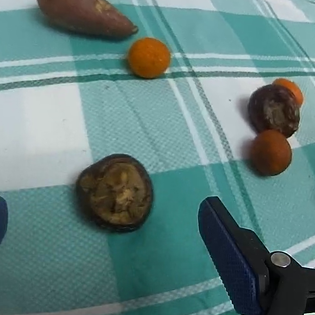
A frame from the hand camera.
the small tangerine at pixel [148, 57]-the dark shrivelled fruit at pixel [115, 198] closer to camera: The dark shrivelled fruit.
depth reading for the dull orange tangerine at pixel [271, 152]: 18.5 centimeters.
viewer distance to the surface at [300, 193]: 20.3 centimeters.
